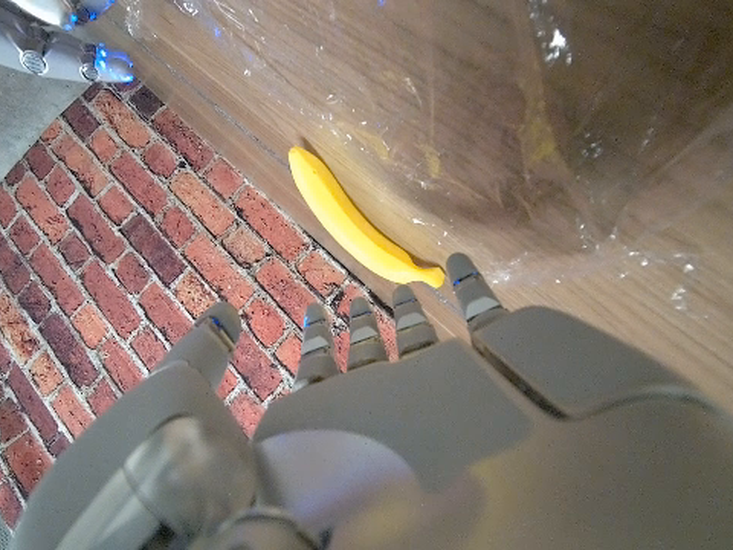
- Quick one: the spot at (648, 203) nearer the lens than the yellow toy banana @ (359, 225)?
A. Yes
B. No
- A
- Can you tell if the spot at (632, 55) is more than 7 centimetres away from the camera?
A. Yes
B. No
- A
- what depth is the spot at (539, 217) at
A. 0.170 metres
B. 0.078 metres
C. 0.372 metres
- A
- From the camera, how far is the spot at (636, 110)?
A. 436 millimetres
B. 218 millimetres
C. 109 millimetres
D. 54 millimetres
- C
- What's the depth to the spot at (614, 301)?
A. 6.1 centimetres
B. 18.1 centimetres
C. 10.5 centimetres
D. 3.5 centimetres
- B
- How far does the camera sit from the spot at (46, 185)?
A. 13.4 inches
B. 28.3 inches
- B
